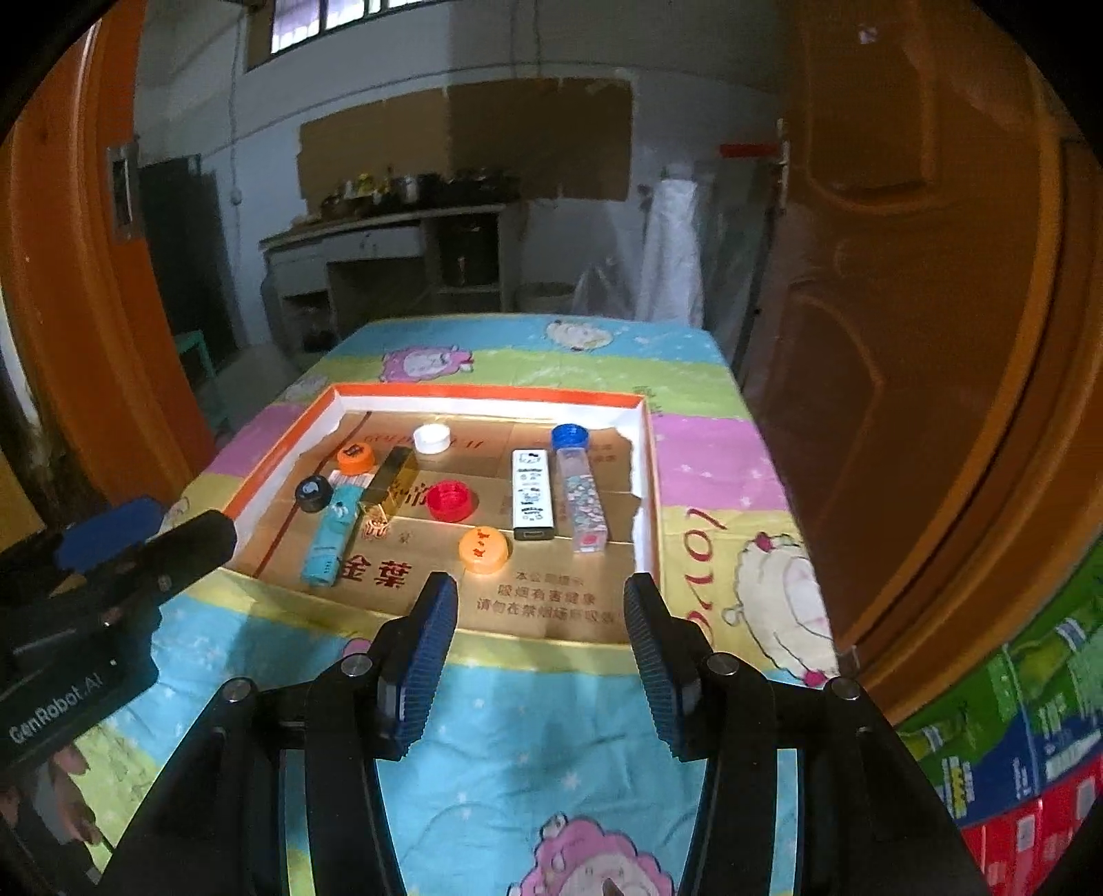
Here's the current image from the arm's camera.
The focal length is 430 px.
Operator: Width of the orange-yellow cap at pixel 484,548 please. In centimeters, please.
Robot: 3.0
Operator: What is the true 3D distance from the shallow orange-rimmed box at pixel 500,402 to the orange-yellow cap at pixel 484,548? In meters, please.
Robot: 0.162
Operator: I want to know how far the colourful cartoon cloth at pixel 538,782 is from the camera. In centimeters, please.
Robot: 15.7
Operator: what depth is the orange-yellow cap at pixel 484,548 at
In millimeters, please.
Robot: 250
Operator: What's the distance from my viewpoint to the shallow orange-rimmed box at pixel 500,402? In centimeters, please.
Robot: 37.1
